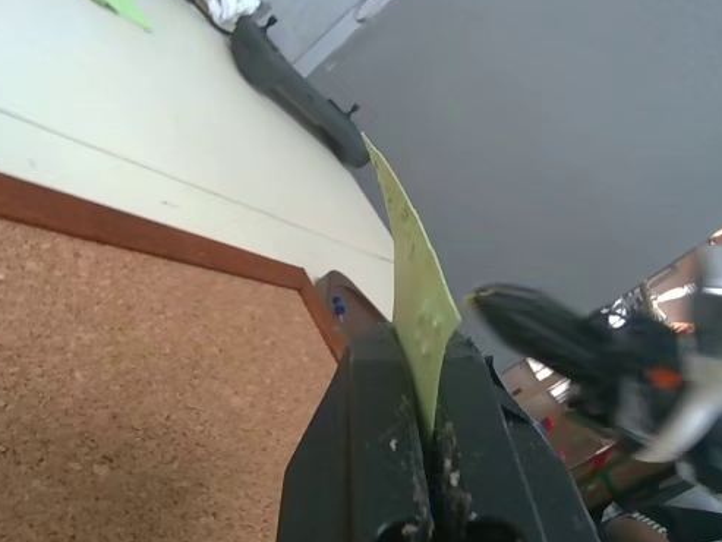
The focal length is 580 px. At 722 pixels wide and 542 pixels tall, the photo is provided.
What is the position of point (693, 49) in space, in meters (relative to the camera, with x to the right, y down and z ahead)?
(0.426, -0.285, 0.747)

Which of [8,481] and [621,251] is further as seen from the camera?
[621,251]

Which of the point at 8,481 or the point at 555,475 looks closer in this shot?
the point at 555,475

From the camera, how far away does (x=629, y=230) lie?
826mm

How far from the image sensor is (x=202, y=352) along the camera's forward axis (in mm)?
205

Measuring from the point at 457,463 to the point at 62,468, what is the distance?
109 millimetres

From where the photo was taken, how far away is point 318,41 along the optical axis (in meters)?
0.832

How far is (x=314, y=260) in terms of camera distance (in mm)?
412

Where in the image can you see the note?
(416, 265)

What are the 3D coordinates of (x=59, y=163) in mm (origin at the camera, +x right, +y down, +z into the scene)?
(-118, -42, 225)

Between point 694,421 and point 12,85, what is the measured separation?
323mm

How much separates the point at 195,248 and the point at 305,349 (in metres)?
0.070

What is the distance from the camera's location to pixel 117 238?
0.679 ft

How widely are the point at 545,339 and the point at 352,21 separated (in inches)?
26.95

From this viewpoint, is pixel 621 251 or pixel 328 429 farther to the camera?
pixel 621 251

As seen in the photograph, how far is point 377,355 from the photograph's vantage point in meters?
0.074

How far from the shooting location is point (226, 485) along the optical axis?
17.0 cm

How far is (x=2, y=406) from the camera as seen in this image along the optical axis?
12.8cm
